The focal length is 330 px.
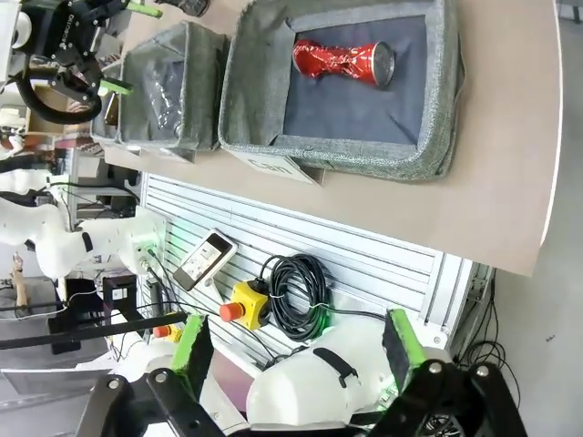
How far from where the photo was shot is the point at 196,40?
0.459 meters

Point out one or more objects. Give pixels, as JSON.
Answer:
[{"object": "basket", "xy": [364, 155]}]

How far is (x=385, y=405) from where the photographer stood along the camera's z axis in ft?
1.390

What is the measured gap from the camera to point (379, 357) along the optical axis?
431 mm

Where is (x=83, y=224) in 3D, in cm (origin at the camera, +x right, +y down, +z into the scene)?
(-63.4, 0.1, 86.6)

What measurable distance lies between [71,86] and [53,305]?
2.827 meters

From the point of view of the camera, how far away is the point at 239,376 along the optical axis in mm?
672

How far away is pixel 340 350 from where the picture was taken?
1.373ft

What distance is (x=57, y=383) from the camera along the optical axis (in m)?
2.781

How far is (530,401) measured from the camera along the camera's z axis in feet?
2.800

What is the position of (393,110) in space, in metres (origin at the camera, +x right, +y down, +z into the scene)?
(0.118, -0.130, 0.349)

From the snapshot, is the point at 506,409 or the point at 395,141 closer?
the point at 506,409

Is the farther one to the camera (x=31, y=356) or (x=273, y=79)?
(x=31, y=356)

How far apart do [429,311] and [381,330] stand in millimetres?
81

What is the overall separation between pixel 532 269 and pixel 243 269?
1.951 feet

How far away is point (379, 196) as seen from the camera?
0.376 meters

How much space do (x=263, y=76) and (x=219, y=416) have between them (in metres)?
0.445

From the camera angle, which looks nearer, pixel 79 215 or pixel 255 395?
pixel 255 395
